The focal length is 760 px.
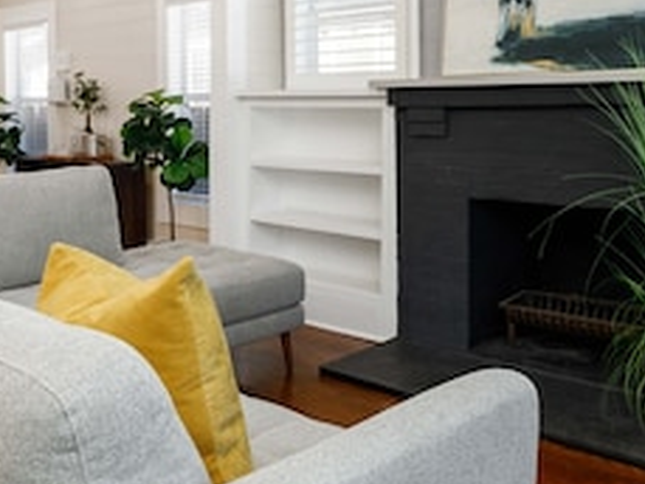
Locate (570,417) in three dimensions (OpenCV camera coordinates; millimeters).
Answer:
(929, 634, 2874)

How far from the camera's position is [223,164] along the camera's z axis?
4535 mm

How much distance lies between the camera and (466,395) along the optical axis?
1.32 metres

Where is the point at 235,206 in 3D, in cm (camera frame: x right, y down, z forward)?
(-49, -23, 456)

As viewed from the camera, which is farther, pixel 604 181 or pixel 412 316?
pixel 412 316

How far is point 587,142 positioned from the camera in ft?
9.63

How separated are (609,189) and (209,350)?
213cm

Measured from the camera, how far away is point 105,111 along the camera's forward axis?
6161 mm

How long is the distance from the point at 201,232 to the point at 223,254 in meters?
2.19

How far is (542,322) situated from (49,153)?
15.7 ft

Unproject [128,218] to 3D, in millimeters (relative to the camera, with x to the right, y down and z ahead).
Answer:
(-1395, -214, 5760)

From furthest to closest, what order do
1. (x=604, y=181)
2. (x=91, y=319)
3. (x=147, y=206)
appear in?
(x=147, y=206)
(x=604, y=181)
(x=91, y=319)

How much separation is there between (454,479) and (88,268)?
817 millimetres

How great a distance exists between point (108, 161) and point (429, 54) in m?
3.05

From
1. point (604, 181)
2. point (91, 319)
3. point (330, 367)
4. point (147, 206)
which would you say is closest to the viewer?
point (91, 319)

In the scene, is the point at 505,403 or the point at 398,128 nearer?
the point at 505,403

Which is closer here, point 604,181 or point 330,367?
point 604,181

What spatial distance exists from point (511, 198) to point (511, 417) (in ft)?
6.57

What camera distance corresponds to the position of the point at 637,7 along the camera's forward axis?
2.88 meters

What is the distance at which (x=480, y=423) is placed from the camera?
4.21 ft

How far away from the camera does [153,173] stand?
5959 millimetres

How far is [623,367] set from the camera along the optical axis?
318cm

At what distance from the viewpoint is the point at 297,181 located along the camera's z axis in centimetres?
469
